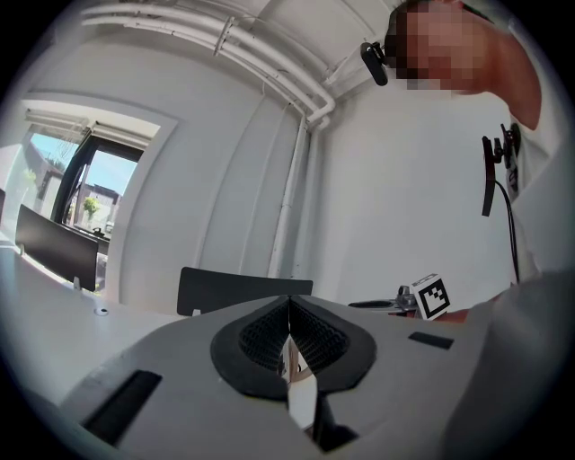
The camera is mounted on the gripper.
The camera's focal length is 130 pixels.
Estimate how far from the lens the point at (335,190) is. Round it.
136cm
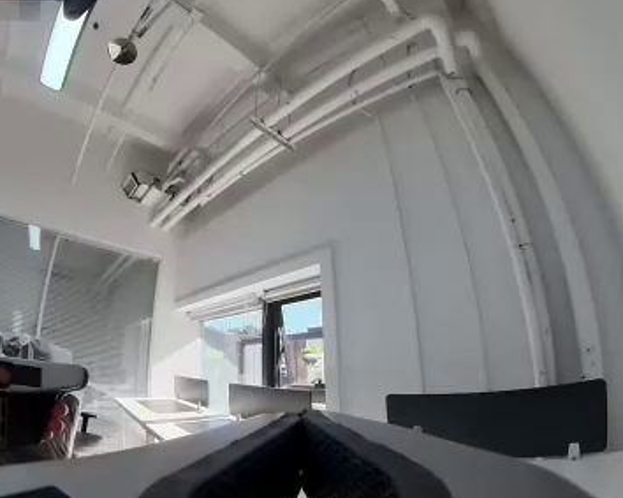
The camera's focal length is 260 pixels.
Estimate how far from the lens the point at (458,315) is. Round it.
114cm
